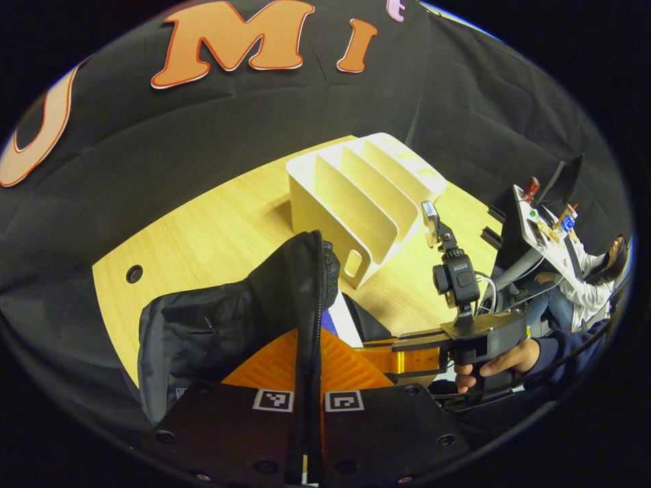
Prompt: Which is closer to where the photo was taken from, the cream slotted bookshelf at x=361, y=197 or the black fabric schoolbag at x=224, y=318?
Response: The black fabric schoolbag

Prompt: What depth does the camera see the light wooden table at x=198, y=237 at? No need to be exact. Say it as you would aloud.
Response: Eighteen inches

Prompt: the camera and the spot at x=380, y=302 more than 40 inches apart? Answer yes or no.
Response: No

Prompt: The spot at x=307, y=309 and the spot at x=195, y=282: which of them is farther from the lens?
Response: The spot at x=195, y=282

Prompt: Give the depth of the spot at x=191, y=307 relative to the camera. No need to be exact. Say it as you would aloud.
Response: Twelve inches

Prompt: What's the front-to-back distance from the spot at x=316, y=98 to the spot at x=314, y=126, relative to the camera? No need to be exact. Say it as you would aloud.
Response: Four inches

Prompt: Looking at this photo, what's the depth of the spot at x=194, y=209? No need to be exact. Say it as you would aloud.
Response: Twenty inches

